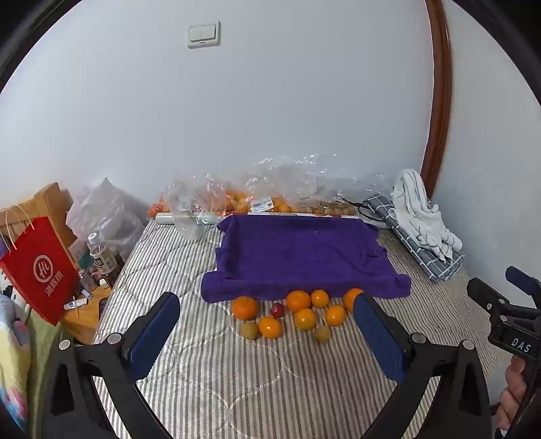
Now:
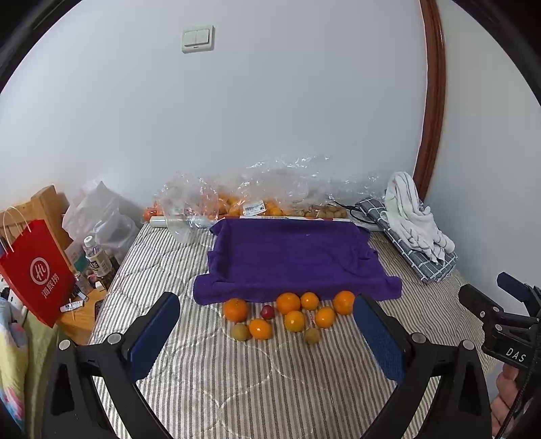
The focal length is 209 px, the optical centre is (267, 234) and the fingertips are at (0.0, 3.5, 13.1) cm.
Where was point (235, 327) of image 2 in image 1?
[244, 325]
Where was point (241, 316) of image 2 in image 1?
[250, 314]
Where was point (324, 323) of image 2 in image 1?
[335, 321]
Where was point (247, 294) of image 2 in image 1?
[255, 292]
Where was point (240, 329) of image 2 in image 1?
[250, 328]
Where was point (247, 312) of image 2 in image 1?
[256, 310]
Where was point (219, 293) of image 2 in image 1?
[227, 291]
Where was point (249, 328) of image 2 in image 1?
[258, 326]
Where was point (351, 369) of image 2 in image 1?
[361, 368]
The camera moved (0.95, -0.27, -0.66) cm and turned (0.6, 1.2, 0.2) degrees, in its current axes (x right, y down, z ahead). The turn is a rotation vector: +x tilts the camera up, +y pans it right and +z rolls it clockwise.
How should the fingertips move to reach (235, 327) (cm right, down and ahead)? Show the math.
Same point in image 1: (244, 325)
Lens distortion: small
Without the rotation = (244, 325) rotated by (-0.6, -1.2, -0.2) degrees = (240, 328)
Shift in x = 240 - 235 = 5 px, too small to triangulate
Estimated depth ≈ 28.5 cm
Right of the camera ≈ -4.7 cm
Down from the camera ≈ 13.8 cm
Offset = (right, down, depth) - fingertips = (-4.7, 13.8, 28.5) - (0.0, 3.5, 13.1) = (-4.7, 10.3, 15.4) cm
Between the fingers? no
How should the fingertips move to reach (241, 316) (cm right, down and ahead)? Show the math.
Same point in image 1: (250, 314)
Lens distortion: small
Without the rotation = (250, 314) rotated by (-0.6, -1.2, -0.2) degrees = (246, 317)
Shift in x = 246 - 241 = 5 px, too small to triangulate
Estimated depth ≈ 30.3 cm
Right of the camera ≈ -4.0 cm
Down from the camera ≈ 12.8 cm
Offset = (right, down, depth) - fingertips = (-4.0, 12.8, 30.3) - (0.0, 3.5, 13.1) = (-4.0, 9.3, 17.2) cm
Between the fingers? no
